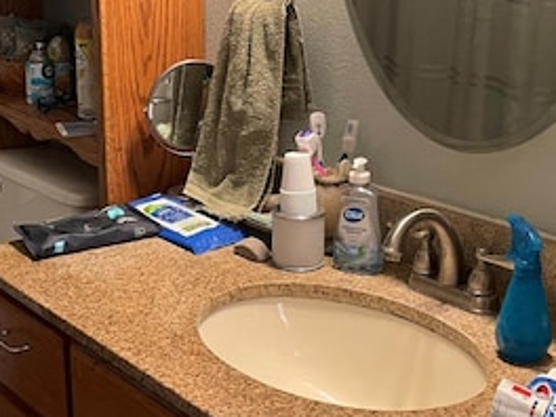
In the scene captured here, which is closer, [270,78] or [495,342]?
[495,342]

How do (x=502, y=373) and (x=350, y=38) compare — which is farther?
(x=350, y=38)

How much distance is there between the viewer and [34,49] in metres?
2.14

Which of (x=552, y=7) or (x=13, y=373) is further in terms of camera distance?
(x=13, y=373)

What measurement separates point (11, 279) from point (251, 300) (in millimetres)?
354

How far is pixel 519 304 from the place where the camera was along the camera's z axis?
1.26m

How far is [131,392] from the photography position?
130cm

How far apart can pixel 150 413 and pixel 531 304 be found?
1.55 feet

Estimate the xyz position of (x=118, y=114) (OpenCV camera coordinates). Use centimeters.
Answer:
(-28, -17, 181)

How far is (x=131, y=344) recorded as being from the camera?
1.29 metres

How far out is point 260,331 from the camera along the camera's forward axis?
1.49 meters

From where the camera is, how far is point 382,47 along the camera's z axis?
1565 millimetres

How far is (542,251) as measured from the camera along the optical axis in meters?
1.33

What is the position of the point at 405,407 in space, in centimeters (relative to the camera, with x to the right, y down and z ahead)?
(17, 26, 141)

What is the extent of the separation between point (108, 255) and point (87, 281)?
0.33 feet

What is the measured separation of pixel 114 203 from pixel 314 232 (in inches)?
18.9

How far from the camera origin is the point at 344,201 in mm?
1553

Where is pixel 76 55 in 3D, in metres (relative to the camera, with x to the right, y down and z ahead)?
(-0.40, -0.30, 2.01)

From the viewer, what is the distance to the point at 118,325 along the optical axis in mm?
1346

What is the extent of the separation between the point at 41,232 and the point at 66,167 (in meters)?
0.58

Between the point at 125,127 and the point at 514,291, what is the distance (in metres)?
0.82
